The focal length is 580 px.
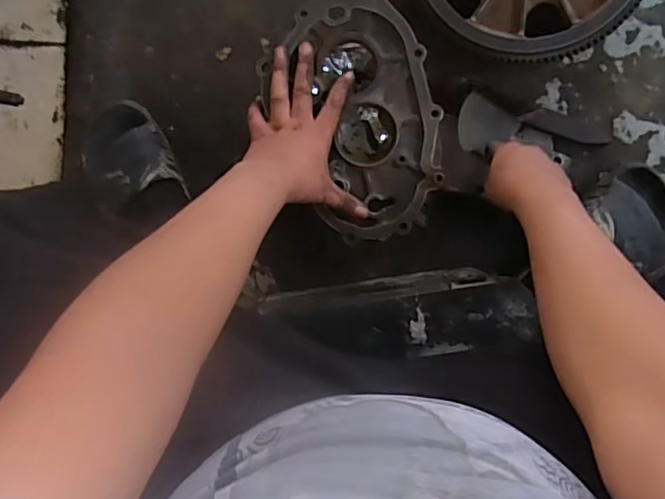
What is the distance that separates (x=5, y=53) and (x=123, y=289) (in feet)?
2.063

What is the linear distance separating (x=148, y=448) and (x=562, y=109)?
68.4 cm

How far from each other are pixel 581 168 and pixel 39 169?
76.0cm

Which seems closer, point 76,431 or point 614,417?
point 76,431

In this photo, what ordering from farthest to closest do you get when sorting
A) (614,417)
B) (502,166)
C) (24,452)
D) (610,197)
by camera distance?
(610,197)
(502,166)
(614,417)
(24,452)

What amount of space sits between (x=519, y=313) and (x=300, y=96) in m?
0.323

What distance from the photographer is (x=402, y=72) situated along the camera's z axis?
2.051 ft

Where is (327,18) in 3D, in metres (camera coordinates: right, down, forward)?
(-0.006, -0.249, 0.613)

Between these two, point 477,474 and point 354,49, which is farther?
point 354,49

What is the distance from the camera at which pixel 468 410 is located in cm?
40.1

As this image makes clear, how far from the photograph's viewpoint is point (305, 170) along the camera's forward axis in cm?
58.1

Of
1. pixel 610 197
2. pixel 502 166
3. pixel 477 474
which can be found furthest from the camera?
pixel 610 197

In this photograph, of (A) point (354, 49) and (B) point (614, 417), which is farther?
(A) point (354, 49)

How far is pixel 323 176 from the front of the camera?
0.608 metres

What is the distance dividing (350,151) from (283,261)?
211mm

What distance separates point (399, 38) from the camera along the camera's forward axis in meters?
0.618

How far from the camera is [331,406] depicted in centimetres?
39.2

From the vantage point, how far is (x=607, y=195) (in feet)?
2.427

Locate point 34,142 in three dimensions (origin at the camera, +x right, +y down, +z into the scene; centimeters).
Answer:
(-42.2, -15.1, 81.7)

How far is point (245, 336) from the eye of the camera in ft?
1.489

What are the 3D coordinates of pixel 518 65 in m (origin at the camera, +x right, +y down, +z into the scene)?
(0.244, -0.241, 0.745)

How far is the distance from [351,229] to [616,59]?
0.448m

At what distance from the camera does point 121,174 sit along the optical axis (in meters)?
0.729
